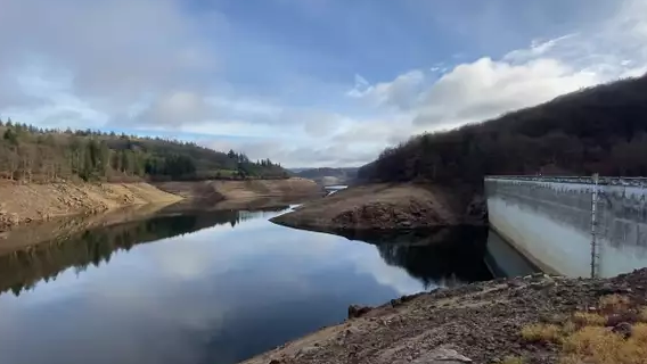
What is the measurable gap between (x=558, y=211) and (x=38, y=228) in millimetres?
62307

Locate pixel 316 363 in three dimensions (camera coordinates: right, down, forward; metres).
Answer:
(-0.19, 4.87, 11.61)

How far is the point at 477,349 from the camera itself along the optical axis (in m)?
8.35

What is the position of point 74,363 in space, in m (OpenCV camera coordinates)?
(-9.94, 7.27, 17.48)

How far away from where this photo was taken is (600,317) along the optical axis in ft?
28.6

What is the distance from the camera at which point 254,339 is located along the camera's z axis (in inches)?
769

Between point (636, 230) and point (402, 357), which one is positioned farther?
point (636, 230)

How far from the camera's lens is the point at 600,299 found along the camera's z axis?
33.4ft

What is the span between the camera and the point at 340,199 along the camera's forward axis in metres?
75.9

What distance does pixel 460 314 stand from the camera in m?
12.1

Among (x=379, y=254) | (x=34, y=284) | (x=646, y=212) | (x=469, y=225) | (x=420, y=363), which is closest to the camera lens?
(x=420, y=363)

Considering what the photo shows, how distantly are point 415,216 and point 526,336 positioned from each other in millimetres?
56950

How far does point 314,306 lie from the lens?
80.5ft

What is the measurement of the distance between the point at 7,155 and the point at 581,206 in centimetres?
9032

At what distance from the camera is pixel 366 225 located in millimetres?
61406

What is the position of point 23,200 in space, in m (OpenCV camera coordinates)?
(-46.33, 2.93, 67.81)

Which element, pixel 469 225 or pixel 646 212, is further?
pixel 469 225

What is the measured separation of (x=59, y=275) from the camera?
113ft

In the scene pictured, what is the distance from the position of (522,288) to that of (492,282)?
3.01 metres

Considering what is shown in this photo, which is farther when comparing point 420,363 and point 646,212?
point 646,212

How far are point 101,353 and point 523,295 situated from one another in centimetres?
1677

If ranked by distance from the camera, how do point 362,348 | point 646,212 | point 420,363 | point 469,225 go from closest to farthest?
point 420,363
point 362,348
point 646,212
point 469,225

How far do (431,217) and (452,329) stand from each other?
187 feet
